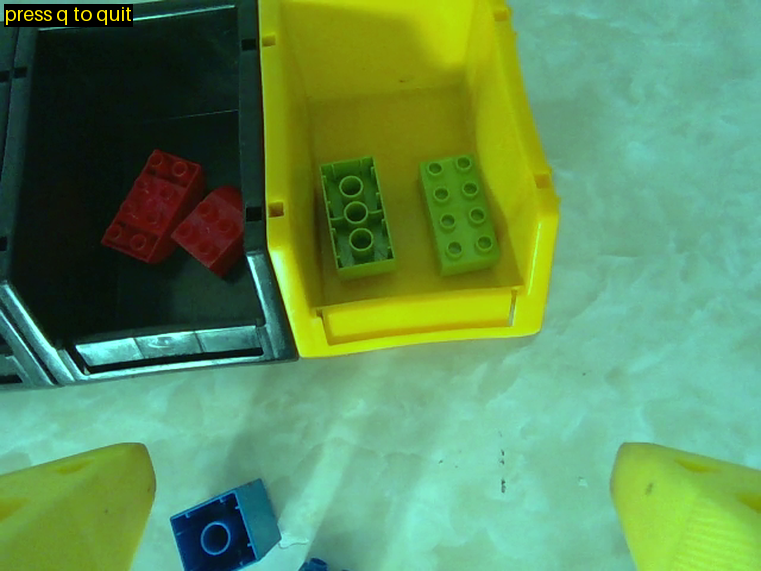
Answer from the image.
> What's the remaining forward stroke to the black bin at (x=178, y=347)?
~124 millimetres
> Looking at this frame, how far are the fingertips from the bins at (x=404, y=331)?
~135 millimetres
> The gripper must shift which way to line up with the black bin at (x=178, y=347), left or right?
left
